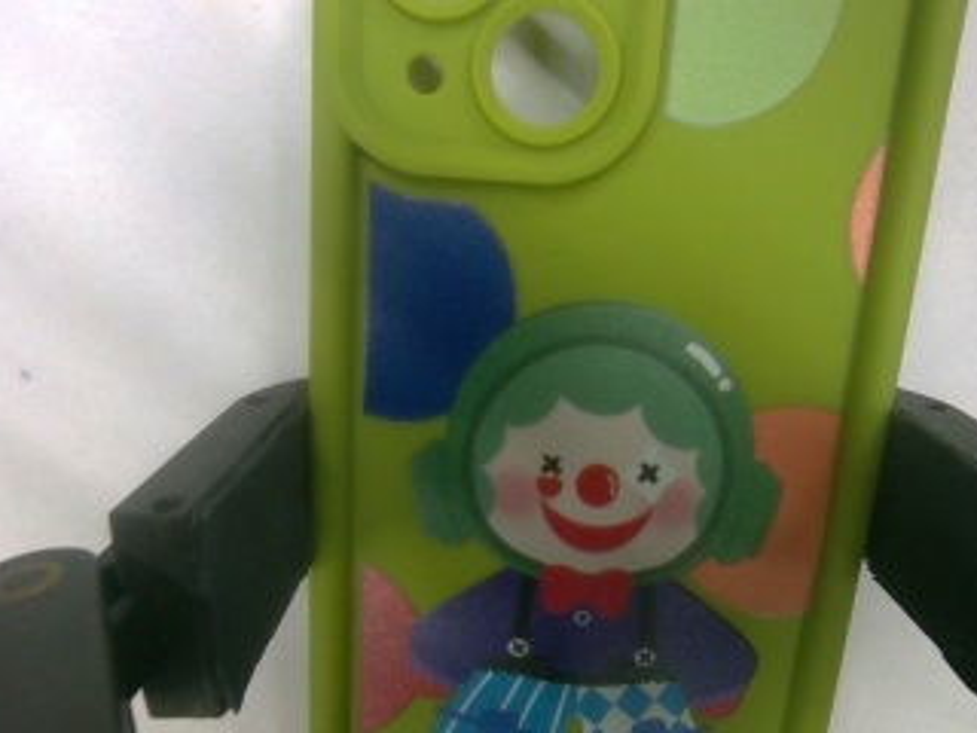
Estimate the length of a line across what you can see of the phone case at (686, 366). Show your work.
True size ≈ 6.7 cm
Endpoints: (312, 364), (895, 368)
Size in pixels = sqrt((895 - 312)^2 + (368 - 364)^2) = 583 px
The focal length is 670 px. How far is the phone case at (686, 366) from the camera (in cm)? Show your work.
Depth = focal length * true size / size in pixels = 670 * 6.7 / 583 = 7.7 cm
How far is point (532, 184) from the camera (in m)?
0.071
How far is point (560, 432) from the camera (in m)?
0.076
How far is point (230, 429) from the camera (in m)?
0.074
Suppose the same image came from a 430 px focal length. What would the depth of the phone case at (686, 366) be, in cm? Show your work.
Depth = focal length * true size / size in pixels = 430 * 6.7 / 583 = 4.9 cm
